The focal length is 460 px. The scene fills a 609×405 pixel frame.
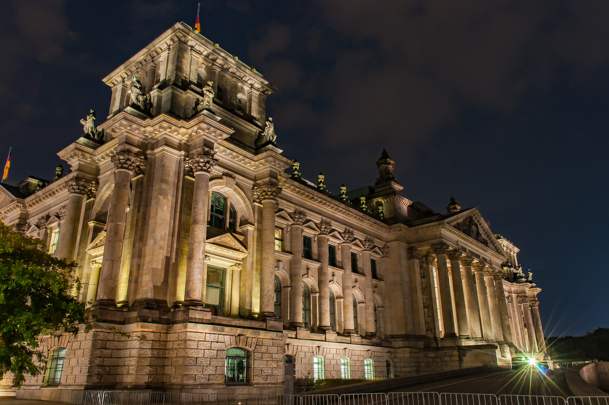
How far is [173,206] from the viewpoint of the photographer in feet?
86.0

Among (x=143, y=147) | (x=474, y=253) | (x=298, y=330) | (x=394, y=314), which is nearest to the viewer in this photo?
(x=143, y=147)

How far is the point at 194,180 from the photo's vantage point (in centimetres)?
2752

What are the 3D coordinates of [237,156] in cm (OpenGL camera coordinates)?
(-443, 304, -3061)

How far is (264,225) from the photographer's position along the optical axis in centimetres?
3041

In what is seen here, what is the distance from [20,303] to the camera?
19203mm

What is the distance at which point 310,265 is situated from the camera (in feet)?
124

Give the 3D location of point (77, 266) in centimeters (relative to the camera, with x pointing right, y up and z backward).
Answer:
(-1334, -377, -2709)

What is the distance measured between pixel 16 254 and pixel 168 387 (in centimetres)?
932

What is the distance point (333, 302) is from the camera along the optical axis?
131 feet

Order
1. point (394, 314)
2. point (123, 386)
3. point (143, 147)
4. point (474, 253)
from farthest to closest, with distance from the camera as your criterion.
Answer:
point (474, 253) > point (394, 314) > point (143, 147) > point (123, 386)

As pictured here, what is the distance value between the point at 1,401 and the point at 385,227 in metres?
34.6

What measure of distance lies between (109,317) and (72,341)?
2253mm

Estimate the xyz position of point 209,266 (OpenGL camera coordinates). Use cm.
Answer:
(-587, -391, -2842)

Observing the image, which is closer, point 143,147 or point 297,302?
point 143,147

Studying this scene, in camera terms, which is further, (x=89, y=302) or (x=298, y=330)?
(x=298, y=330)

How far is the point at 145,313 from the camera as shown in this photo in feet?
74.9

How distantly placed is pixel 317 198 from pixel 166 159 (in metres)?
15.9

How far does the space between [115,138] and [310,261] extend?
57.6 feet

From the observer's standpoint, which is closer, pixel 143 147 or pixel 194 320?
pixel 194 320

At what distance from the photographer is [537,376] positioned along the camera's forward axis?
36812mm

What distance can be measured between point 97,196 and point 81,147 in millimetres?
3338

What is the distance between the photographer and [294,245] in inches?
1428
